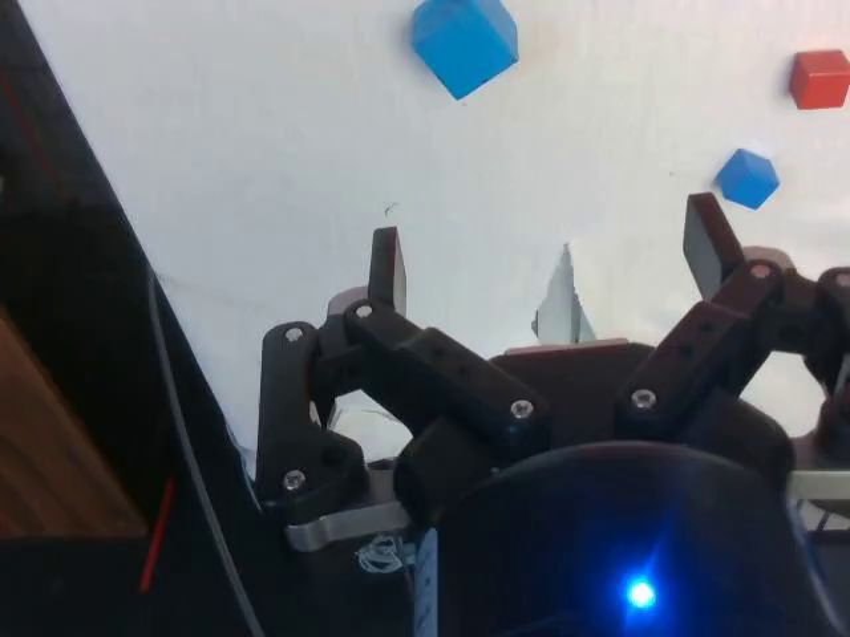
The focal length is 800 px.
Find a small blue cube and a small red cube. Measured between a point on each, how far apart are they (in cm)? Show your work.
Small blue cube: at (747, 179), depth ≈ 60.1 cm
Small red cube: at (820, 78), depth ≈ 53.7 cm
Difference in the image plane ≈ 5.9 cm
Depth difference = 60.1 - 53.7 = 6.4 cm
Distance = √(difference in the image plane² + depth difference²) = √(5.9² + 6.4²) = 8.7 cm
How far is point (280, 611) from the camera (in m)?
1.15
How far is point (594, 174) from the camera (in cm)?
63.8
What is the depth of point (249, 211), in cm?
68.1
